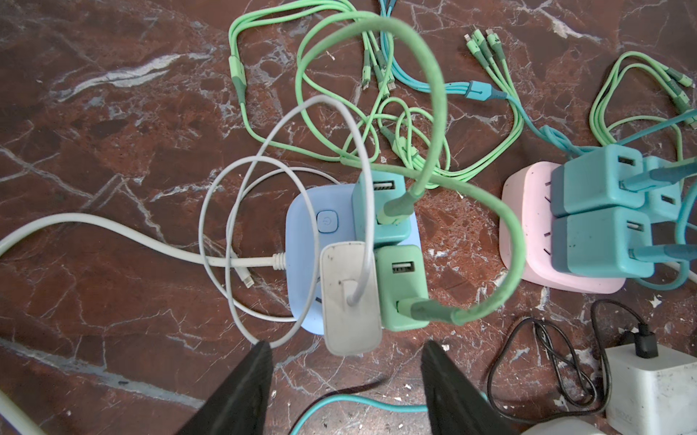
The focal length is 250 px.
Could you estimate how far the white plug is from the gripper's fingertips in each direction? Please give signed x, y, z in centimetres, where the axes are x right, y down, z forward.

[0.3, -1.7, 1.5]

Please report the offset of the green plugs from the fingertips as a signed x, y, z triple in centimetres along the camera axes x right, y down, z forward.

[3.0, -1.7, 3.3]

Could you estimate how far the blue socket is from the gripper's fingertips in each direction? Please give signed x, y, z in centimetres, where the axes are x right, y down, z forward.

[-2.7, -3.6, 5.6]

